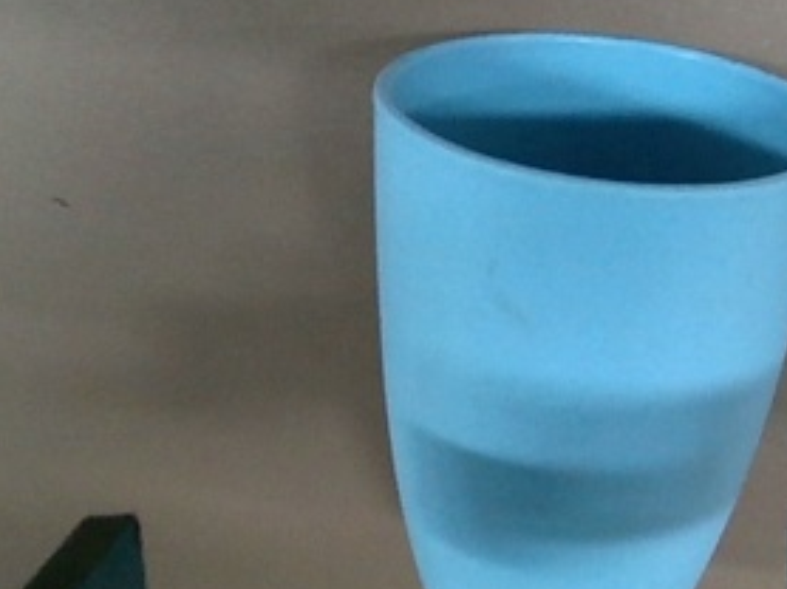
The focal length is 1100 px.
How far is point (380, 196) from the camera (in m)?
0.190
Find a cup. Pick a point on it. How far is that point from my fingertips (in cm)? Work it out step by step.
Where the fingertips would meet: pixel (470, 533), depth ≈ 16.4 cm
Cup: pixel (601, 202), depth ≈ 16.3 cm
Ahead = object depth − fingertip depth = 16.3 − 16.4 = -0.1 cm
Right of the fingertips ≈ 2.0 cm
Down from the fingertips ≈ -5.0 cm
Total distance = √(ahead² + right² + down²) = √((-0.1)² + 2.0² + (-5.0)²) = 5.4 cm
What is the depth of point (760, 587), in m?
0.251
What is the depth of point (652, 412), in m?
0.178
